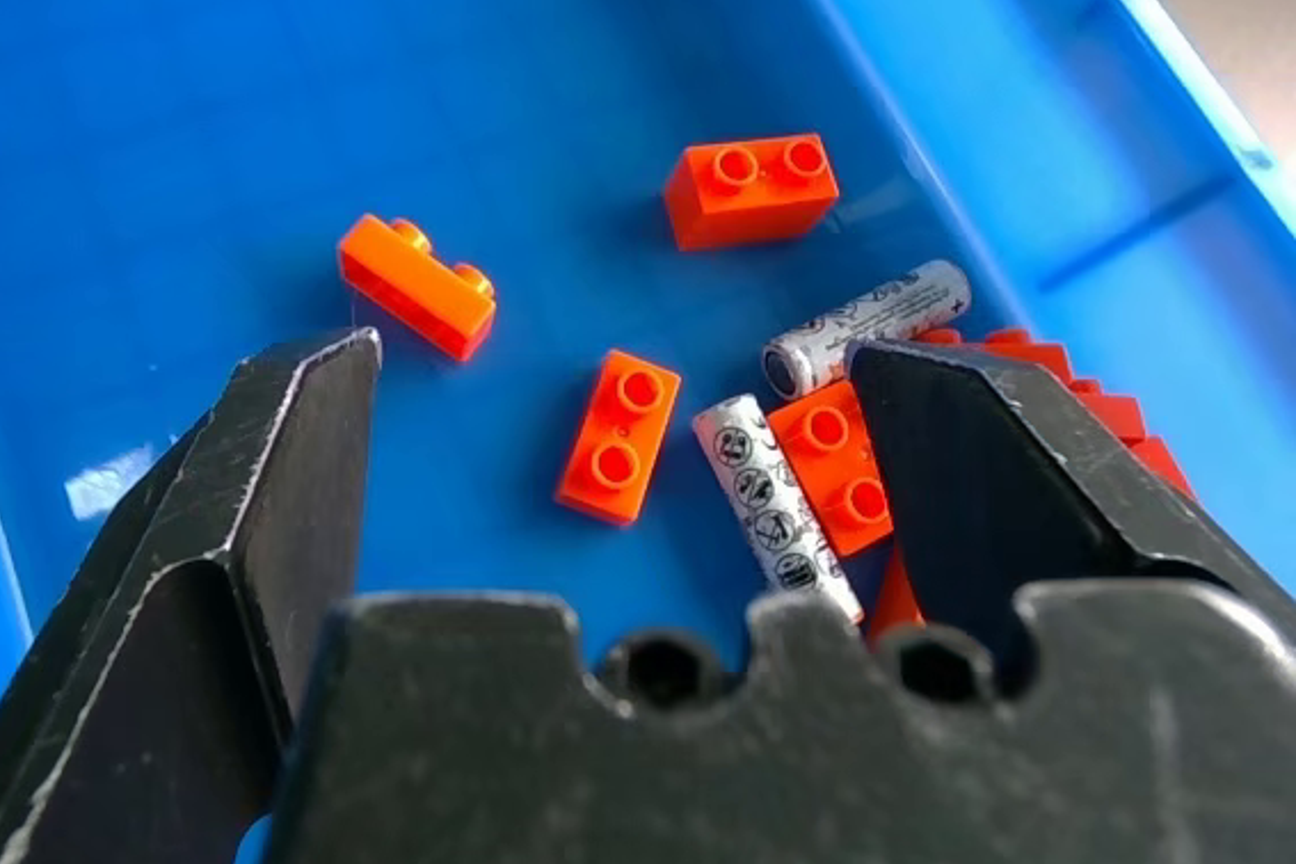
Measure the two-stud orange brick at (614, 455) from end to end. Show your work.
True size ≈ 2.9 cm
Opposite edges: (593, 514), (648, 364)
Size in pixels = √((648 − 593)² + (514 − 364)²) = 160 px
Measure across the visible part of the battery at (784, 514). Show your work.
True size ≈ 1.2 cm
Opposite edges: (746, 534), (808, 503)
Size in pixels = √((808 − 746)² + (534 − 503)²) = 69 px
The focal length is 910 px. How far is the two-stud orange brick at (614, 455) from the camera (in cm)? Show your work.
Depth = focal length × true size ÷ size in pixels = 910 × 2.9 ÷ 160 = 16.5 cm
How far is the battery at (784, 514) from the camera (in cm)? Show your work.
Depth = focal length × true size ÷ size in pixels = 910 × 1.2 ÷ 69 = 15.8 cm
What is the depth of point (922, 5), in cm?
19.8
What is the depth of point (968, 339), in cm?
19.5
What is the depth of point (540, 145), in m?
0.196
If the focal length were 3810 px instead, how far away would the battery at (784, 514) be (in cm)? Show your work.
Depth = focal length × true size ÷ size in pixels = 3810 × 1.2 ÷ 69 = 66.3 cm
